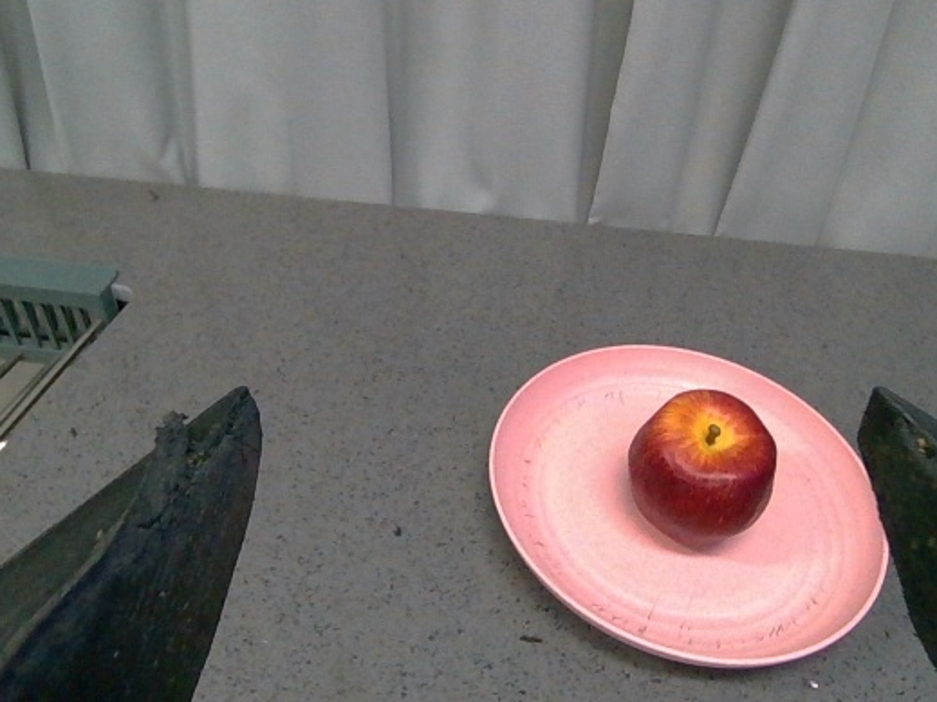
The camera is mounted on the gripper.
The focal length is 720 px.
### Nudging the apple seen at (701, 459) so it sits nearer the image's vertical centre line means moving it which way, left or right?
left

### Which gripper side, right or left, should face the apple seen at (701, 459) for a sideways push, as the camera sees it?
right

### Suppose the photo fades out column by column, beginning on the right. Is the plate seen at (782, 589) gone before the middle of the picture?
yes

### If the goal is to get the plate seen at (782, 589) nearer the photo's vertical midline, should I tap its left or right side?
right

